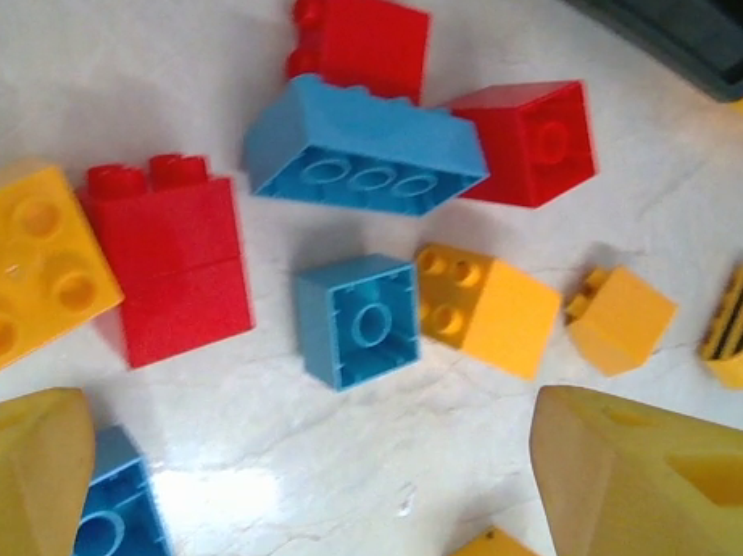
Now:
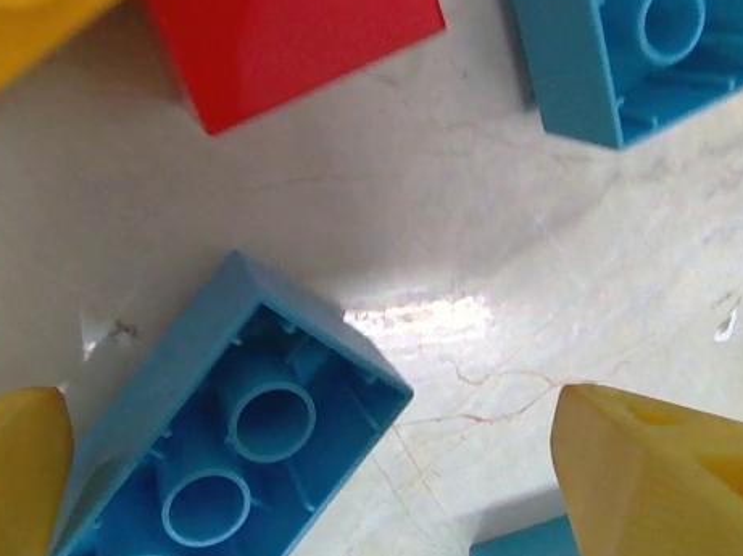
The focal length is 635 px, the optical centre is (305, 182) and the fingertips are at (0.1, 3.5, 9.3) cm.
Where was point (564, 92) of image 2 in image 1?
[315, 352]
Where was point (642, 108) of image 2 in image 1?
[355, 367]
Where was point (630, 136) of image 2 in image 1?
[345, 384]
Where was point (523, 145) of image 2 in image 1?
[291, 376]
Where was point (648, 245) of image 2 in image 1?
[360, 446]
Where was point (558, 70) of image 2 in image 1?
[313, 338]
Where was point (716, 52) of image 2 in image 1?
[397, 340]
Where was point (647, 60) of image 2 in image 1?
[356, 344]
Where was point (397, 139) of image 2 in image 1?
[218, 367]
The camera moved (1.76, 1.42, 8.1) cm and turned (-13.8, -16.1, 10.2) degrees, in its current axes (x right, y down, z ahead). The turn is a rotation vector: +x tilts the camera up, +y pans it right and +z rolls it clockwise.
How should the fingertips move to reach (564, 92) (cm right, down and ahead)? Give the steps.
In image 1: (315, 352)
Lens distortion: small
Without the rotation = (315, 352) rotated by (13.8, 16.1, -10.2) degrees = (513, 179)
Disparity in y = 179 - 92 = 87 px
Pixels from centre = 179 - 182 = -3 px
Depth = (focal length * move down - pixels from centre * move ahead) / disparity = (635 * 1.42 - (-3) * 8.1) / 87 = (901.7 - (-24.3)) / 87 = 926 / 87 = 10.6 cm
Right of the camera = (x - centre x) * depth / focal length = (564 - 305) * 10.6 / 635 = 4.3 cm
Down from the camera = (y - centre y) * depth / focal length = (92 - 182) * 10.6 / 635 = -1.5 cm
Offset = (right, down, depth) - fingertips = (4.3, -1.5, 10.6) - (0.1, 3.5, 9.3) = (4.2, -5.0, 1.3) cm
Would the fingertips close on that exact spot? no
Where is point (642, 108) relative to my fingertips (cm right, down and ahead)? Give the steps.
In image 1: (355, 367)
Lens distortion: small
Without the rotation = (355, 367) rotated by (13.8, 16.1, -10.2) degrees = (558, 188)
Disparity in x = 558 - 642 = -84 px
Pixels from centre = 558 - 305 = 253 px
Depth = (focal length * move right - pixels from centre * move ahead) / disparity = (635 * 1.76 - 253 * 8.1) / (-84) = (1117.6 - 2049.3) / (-84) = -931.7 / (-84) = 11.1 cm
Right of the camera = (x - centre x) * depth / focal length = (642 - 305) * 11.1 / 635 = 5.9 cm
Down from the camera = (y - centre y) * depth / focal length = (108 - 182) * 11.1 / 635 = -1.3 cm
Offset = (right, down, depth) - fingertips = (5.9, -1.3, 11.1) - (0.1, 3.5, 9.3) = (5.8, -4.8, 1.8) cm
Would the fingertips close on that exact spot? no
